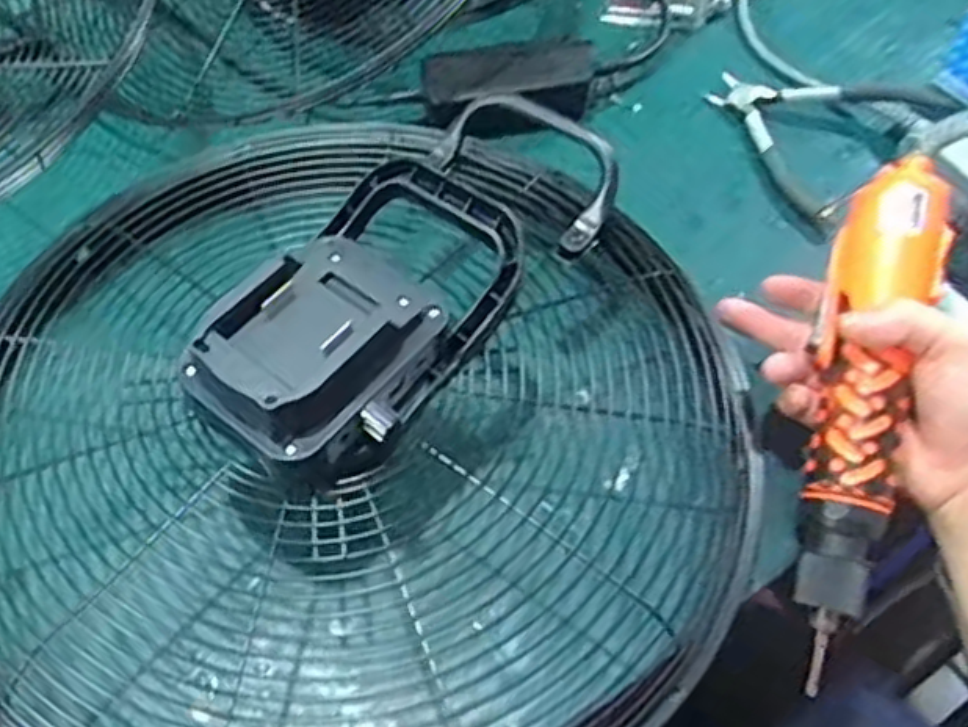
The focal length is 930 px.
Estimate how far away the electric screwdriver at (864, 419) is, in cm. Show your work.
Edges: (926, 154), (806, 694)
Actual size across the view: about 27.7 cm
Apparent size = sqrt((926 - 806)^2 + (694 - 154)^2) = 553 px
Distance = focal length * actual size / apparent size = 930 * 27.7 / 553 = 46.6 cm
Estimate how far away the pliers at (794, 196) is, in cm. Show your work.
Edges: (804, 227), (944, 95)
Actual size across the view: about 12.6 cm
Apparent size = sqrt((944 - 804)^2 + (227 - 95)^2) = 192 px
Distance = focal length * actual size / apparent size = 930 * 12.6 / 192 = 61.0 cm
